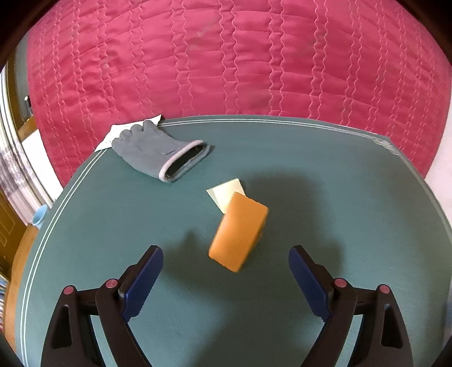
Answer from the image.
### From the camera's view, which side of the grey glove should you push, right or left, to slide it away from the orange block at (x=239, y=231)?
Right.

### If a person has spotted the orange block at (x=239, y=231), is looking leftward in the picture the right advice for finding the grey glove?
Yes.

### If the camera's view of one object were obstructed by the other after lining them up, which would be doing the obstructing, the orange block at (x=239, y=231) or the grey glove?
The orange block.

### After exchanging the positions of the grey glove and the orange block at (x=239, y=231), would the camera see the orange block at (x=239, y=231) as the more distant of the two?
Yes.

